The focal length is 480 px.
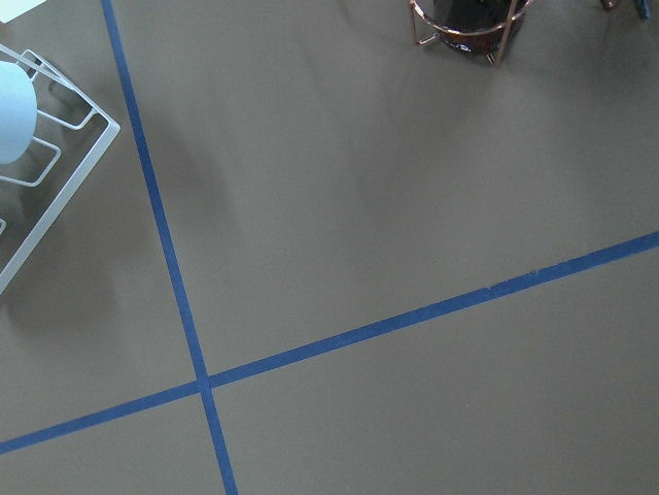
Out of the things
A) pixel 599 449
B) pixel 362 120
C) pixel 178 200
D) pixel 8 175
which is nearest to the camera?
pixel 599 449

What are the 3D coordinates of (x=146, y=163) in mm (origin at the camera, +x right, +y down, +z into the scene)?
(-161, -76, 421)

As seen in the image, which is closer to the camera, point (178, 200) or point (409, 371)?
point (409, 371)

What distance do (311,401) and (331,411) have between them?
17 millimetres

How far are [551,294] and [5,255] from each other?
1.545ft

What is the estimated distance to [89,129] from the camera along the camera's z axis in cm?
43.6

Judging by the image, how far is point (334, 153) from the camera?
379 millimetres

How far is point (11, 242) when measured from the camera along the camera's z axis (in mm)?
446

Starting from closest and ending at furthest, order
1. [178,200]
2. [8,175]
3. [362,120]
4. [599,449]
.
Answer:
[599,449] → [362,120] → [178,200] → [8,175]

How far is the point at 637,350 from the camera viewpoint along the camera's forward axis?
0.314m

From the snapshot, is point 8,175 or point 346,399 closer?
point 346,399

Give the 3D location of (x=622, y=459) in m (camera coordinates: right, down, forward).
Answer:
(0.190, 0.136, 0.310)

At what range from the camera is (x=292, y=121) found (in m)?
0.391

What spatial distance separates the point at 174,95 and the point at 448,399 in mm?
337

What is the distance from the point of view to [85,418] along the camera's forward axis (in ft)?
1.346

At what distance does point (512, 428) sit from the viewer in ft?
1.077

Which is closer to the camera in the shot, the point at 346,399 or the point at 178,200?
the point at 346,399

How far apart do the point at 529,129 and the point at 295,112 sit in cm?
18.0

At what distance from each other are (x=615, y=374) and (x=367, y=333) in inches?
6.60

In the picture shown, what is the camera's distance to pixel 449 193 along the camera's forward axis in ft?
1.162

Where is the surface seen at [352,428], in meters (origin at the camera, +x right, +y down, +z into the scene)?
(0.017, 0.132, 0.355)

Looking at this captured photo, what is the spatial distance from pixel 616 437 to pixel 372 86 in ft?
0.992

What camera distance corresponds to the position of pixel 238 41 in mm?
411
